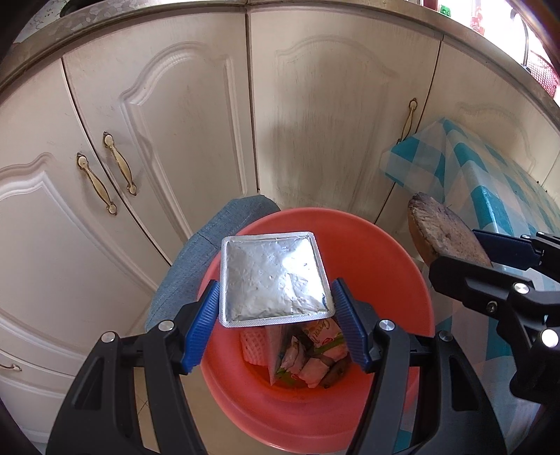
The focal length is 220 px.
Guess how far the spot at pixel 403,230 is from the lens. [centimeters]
About 57.3 cm
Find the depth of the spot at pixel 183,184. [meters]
About 0.435 m
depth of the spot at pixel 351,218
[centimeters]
About 21.1 cm
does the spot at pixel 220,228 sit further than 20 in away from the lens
No
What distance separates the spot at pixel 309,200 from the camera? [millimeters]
About 692 mm
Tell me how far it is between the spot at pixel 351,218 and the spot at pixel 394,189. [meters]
About 0.379 m
